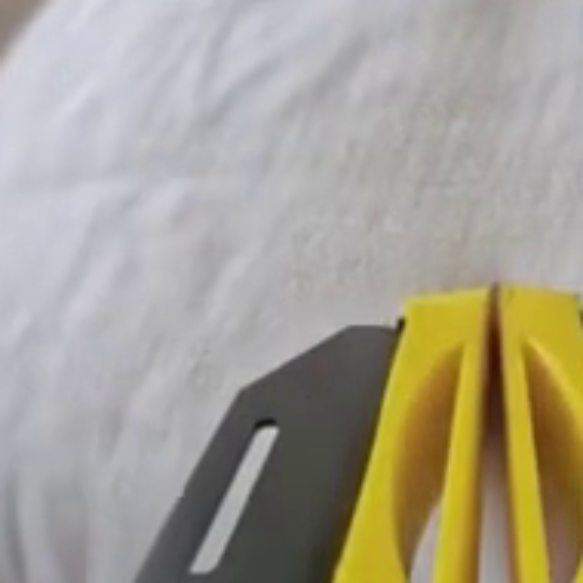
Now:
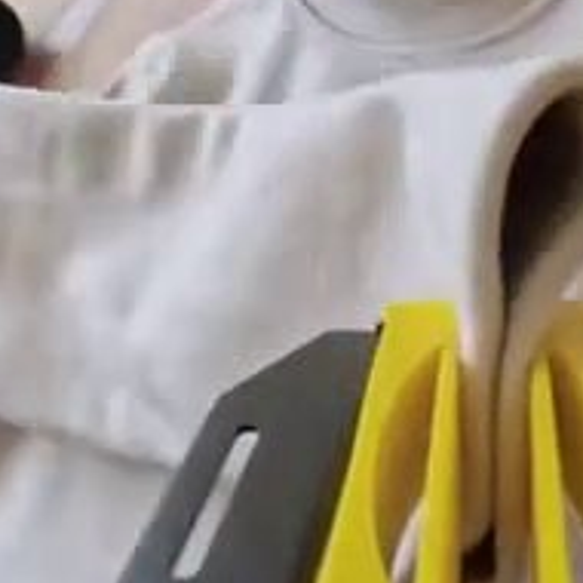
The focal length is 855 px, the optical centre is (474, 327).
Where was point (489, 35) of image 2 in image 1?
out of view
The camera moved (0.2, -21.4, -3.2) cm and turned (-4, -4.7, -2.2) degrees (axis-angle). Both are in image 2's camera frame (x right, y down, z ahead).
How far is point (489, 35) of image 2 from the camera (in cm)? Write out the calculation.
In image 1: out of view, so can't triangulate
Depth ≈ 42.8 cm
